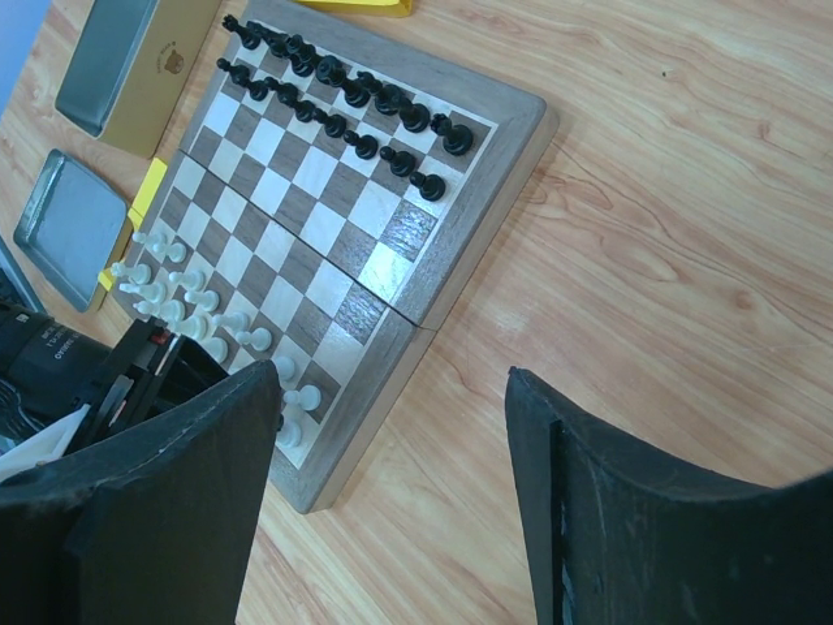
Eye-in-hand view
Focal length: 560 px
- L/R offset from the jaws to the small white pawn seen at <305, 397> (cm): 6.3 left
- the board seen at <331, 254> left or right of hand: left
- jaw tips to the board seen at <331, 254> forward along the tool axis (cm): 17.9
- forward reach from the fingertips to the small white pawn seen at <305, 397> (cm): 10.3
